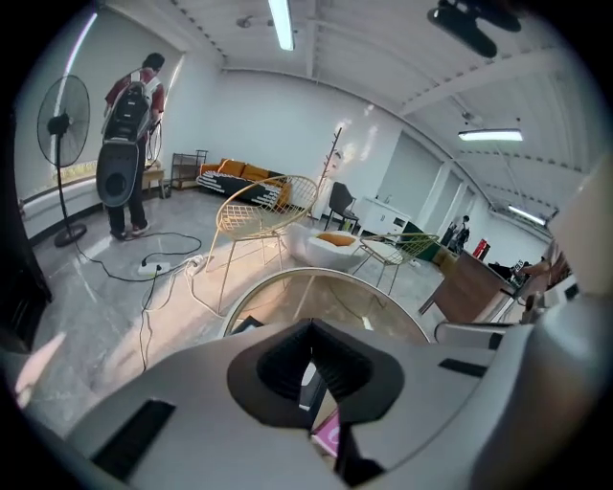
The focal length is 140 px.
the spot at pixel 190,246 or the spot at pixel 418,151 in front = spot at pixel 190,246
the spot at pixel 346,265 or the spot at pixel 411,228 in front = spot at pixel 346,265
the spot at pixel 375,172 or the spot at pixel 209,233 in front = spot at pixel 209,233
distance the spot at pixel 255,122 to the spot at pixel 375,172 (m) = 2.7
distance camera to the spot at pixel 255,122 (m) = 2.3
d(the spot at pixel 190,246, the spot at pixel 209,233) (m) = 0.3
